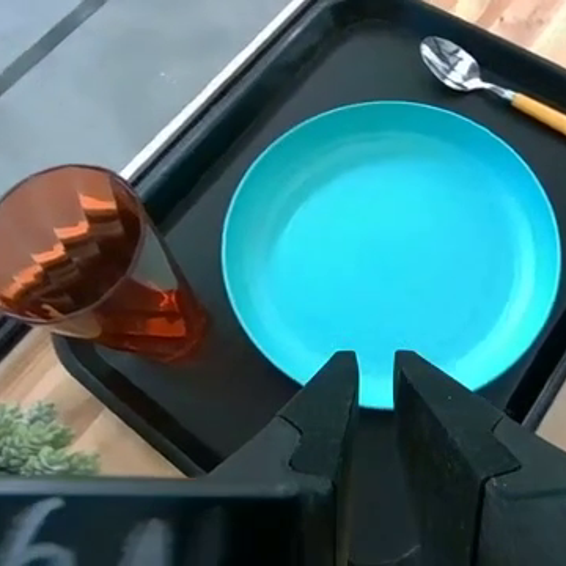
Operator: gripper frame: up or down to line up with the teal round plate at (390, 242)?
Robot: down
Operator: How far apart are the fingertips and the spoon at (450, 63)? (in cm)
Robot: 43.2 centimetres
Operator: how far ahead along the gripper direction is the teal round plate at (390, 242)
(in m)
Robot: 0.307 metres
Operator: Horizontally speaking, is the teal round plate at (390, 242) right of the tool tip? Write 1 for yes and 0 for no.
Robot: 1
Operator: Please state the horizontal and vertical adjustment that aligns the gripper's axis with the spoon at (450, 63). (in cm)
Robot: right 9.5 centimetres / up 9.0 centimetres
